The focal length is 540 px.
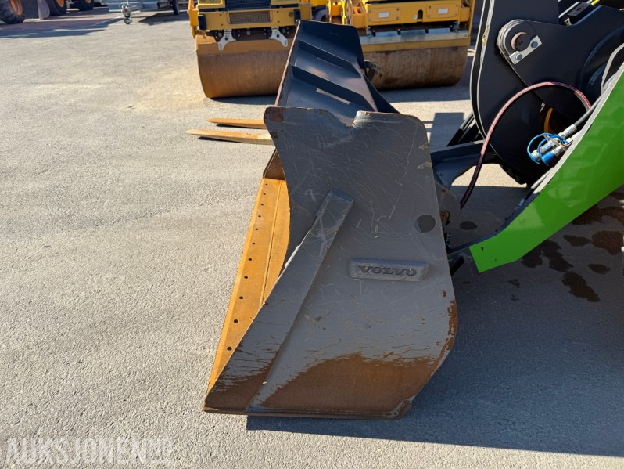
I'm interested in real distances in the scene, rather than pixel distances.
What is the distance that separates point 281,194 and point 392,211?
1.43 m

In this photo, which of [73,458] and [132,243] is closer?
[73,458]

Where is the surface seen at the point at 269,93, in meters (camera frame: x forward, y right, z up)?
(6.54, -0.52, 1.71)

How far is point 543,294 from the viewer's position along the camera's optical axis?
2.71 metres

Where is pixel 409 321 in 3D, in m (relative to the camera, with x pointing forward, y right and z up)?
(1.88, 0.34, -0.30)

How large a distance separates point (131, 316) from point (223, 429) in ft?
3.13

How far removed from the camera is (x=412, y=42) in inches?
240

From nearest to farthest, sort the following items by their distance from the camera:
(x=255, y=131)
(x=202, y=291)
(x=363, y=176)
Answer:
1. (x=363, y=176)
2. (x=202, y=291)
3. (x=255, y=131)

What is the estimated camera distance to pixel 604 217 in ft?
11.1

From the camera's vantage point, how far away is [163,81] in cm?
761

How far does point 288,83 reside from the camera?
2.25m

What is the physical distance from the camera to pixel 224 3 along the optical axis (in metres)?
6.13

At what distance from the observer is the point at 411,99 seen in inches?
244

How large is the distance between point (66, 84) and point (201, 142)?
3.73 m

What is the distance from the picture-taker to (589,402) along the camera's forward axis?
2.07 m

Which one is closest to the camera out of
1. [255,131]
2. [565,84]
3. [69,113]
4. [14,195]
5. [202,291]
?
[565,84]

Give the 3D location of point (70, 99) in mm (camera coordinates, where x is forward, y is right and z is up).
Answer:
(6872, -3078, 1716)

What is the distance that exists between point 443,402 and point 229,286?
52.3 inches

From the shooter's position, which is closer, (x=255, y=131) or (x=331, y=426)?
(x=331, y=426)

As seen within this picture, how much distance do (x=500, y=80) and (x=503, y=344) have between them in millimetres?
1231

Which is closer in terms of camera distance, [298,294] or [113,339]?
[298,294]

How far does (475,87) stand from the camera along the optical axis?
8.52 feet

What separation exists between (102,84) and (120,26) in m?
7.68
